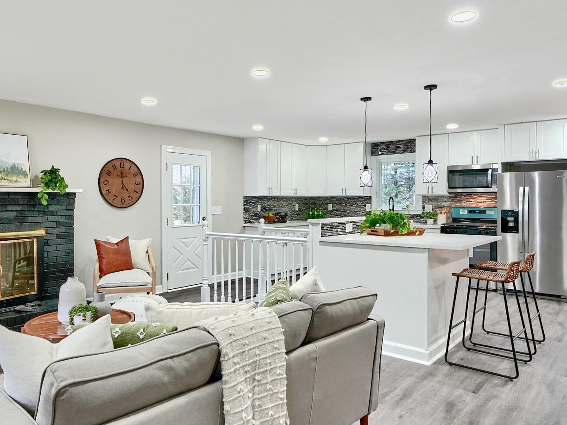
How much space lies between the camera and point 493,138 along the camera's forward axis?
21.4 ft

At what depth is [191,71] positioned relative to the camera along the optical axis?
3.48 meters

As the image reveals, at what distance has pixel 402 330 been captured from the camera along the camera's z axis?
12.5 ft

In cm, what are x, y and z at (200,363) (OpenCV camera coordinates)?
(-30, 54, 155)

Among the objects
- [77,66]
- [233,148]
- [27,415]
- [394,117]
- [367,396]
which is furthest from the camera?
[233,148]

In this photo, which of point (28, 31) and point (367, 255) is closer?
point (28, 31)

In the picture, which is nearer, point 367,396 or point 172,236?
point 367,396

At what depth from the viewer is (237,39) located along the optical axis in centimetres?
281

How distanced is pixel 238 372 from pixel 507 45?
2.81m

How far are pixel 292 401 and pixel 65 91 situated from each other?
143 inches

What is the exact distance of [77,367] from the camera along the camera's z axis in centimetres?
126

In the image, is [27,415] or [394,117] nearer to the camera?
[27,415]

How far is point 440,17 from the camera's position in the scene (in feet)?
8.46

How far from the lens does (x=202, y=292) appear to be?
17.6ft

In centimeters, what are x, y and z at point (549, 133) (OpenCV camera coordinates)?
(343, -104, 596)

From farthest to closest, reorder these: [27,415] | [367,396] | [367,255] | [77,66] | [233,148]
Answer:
1. [233,148]
2. [367,255]
3. [77,66]
4. [367,396]
5. [27,415]

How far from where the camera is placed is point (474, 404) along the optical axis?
117 inches

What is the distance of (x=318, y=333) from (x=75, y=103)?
3867mm

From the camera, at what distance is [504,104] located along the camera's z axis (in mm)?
5008

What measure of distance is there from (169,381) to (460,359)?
10.0 ft

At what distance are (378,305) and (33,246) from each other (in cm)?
360

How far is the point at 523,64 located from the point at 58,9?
3.32 meters

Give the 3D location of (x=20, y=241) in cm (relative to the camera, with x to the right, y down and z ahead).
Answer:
(-280, 31, 440)
